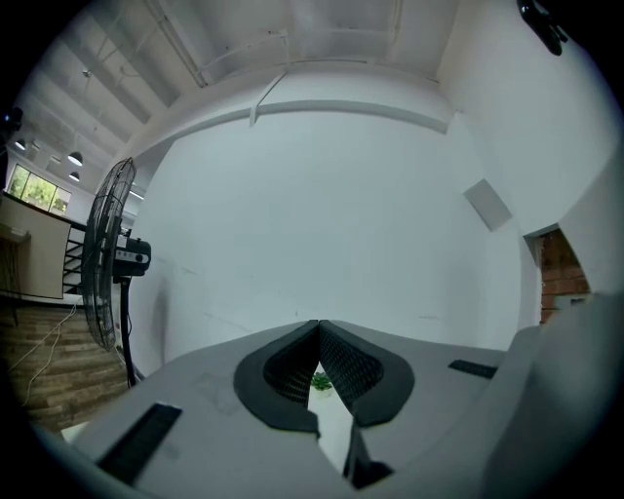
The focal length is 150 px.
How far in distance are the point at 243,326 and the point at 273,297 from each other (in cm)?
16.6

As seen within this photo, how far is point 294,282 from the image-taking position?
1.606ft

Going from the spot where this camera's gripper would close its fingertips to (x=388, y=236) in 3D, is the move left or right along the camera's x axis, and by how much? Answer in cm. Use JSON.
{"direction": "right", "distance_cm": 25.2}

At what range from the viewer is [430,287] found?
42.9 cm

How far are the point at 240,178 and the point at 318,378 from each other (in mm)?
859

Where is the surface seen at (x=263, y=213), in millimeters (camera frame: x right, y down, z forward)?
(-205, -144, 563)

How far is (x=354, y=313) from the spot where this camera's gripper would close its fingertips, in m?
0.387

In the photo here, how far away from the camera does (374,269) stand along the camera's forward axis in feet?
1.535

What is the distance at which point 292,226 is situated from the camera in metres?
0.535

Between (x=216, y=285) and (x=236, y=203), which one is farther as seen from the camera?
(x=236, y=203)

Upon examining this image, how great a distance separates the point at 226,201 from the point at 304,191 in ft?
1.216

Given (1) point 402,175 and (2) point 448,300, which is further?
(1) point 402,175

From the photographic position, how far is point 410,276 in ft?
1.468

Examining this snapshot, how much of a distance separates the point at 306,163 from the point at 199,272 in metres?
0.676

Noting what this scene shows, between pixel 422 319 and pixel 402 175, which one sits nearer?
pixel 422 319

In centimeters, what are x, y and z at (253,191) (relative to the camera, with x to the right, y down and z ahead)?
(-26.7, -25.7, 59.5)

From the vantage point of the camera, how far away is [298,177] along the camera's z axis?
582mm

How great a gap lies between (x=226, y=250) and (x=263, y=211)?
22.4 cm

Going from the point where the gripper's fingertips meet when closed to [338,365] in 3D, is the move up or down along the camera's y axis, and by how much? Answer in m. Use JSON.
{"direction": "down", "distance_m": 0.021}

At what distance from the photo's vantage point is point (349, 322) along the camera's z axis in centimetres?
44.0

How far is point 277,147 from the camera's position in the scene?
0.641 meters

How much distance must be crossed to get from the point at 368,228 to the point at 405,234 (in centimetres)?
14.0

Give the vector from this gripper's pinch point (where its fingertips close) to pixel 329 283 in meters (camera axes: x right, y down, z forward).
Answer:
(0.039, 0.057, 0.366)

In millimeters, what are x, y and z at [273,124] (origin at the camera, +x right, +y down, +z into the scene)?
(-245, -745, 698)

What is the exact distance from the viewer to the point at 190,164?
2.410 ft
